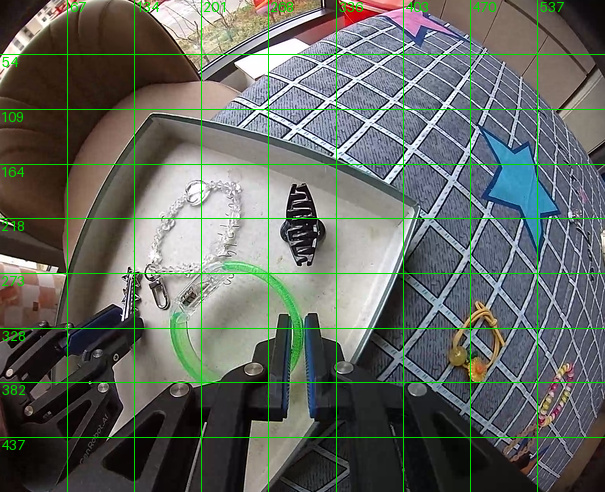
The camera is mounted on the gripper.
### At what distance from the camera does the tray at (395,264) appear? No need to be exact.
12 cm

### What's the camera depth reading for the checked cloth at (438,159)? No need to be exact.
16 cm

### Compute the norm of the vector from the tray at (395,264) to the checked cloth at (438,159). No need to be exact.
11 cm

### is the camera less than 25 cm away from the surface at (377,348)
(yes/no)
Yes

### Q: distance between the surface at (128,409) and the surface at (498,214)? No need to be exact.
35 cm

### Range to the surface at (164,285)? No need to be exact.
15 cm

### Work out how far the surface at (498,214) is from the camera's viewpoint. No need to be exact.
15 cm

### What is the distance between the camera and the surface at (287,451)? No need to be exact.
12 cm

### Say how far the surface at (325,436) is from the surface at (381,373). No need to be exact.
6 cm

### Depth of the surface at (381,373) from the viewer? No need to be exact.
13 cm

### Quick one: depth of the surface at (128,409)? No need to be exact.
13 cm

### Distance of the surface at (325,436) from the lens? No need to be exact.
12 cm

